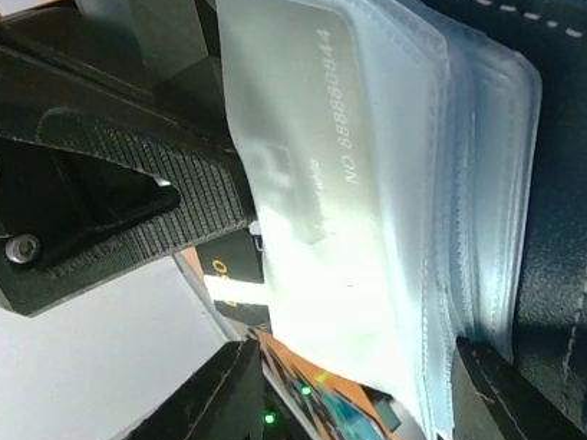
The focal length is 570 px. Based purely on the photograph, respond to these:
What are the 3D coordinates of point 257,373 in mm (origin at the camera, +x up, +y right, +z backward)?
(-26, -6, -101)

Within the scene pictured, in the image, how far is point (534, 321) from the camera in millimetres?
81

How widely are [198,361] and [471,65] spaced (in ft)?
3.030

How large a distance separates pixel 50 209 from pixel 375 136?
0.311ft

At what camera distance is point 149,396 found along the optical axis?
0.911m

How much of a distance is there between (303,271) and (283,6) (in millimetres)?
58

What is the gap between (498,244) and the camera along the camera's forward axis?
0.247 feet

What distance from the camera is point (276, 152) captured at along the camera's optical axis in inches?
3.91

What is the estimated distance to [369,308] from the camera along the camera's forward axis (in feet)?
0.352

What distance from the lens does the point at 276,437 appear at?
0.540 metres

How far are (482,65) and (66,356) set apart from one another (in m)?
0.819

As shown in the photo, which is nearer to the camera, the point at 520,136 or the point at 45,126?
the point at 520,136

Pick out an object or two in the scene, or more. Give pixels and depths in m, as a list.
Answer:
- pale card (329, 102): 0.080 m

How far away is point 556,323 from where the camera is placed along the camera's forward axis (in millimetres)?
77

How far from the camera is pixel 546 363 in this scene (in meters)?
0.083

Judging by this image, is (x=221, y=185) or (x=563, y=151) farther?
(x=221, y=185)

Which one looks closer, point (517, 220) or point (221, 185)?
point (517, 220)

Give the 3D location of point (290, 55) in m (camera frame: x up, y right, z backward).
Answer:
(0.024, 0.000, -0.081)
